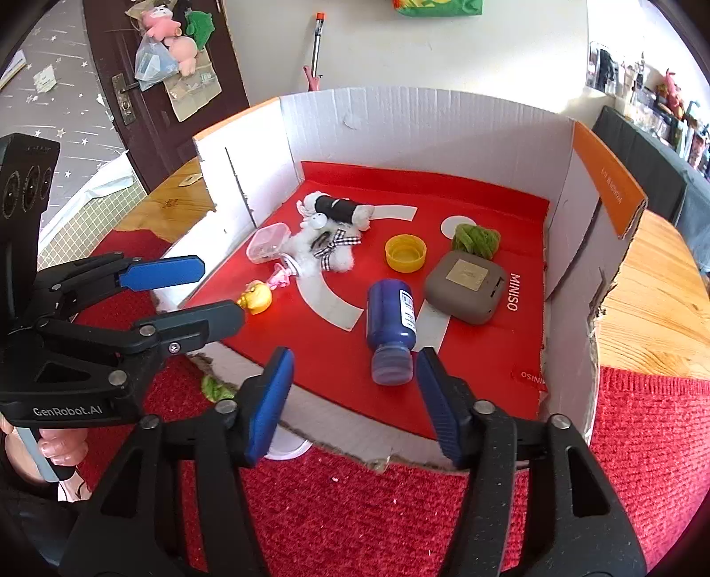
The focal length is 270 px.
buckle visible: No.
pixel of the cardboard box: (444, 147)
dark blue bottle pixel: (392, 326)
